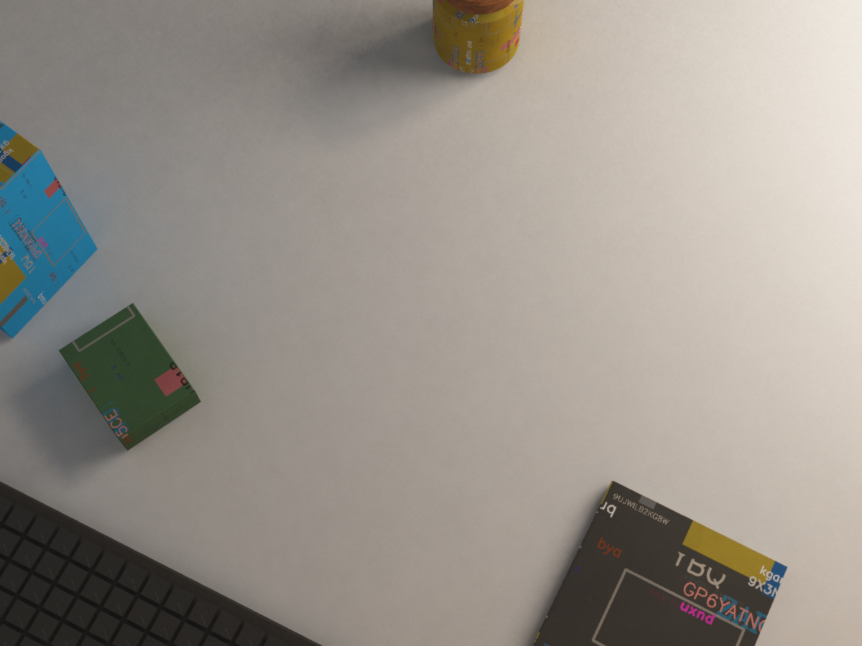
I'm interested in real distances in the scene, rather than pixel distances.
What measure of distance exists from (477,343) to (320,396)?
0.128 meters

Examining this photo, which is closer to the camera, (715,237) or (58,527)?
(58,527)

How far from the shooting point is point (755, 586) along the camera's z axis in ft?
2.915

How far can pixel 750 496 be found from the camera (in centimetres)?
92.6

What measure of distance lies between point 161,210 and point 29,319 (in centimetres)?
13.4

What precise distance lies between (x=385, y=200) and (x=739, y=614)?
1.376ft

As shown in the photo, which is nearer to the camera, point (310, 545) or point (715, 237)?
point (310, 545)

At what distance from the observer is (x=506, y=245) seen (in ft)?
3.290

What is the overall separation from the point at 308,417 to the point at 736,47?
1.593ft

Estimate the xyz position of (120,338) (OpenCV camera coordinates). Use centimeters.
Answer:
(-23.4, 1.2, 94.3)

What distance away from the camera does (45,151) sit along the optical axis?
103.6 centimetres

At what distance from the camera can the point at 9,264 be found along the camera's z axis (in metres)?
0.907

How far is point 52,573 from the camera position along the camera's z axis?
0.888 meters

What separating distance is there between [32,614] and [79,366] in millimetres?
182

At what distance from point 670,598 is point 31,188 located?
532 mm

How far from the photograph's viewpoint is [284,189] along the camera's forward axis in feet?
3.352

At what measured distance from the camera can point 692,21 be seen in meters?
1.083

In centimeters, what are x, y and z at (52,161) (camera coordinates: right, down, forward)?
(-31.1, -13.3, 103.2)

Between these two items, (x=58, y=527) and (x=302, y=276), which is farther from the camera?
(x=302, y=276)

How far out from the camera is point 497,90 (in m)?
1.057

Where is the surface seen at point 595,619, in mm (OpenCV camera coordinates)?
(116, 208, 880)
